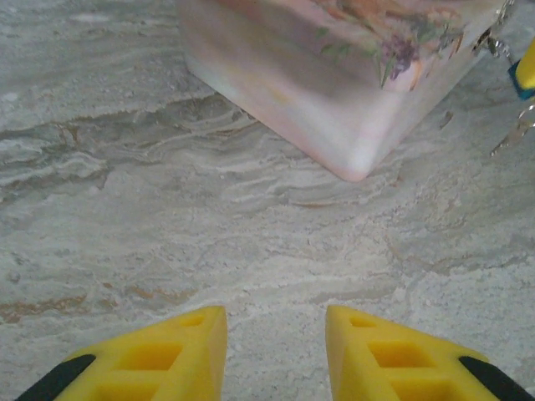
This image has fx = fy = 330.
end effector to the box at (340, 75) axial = 10.2 centimeters.
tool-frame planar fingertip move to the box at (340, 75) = Right 3.3 centimeters, up 5.6 centimeters.
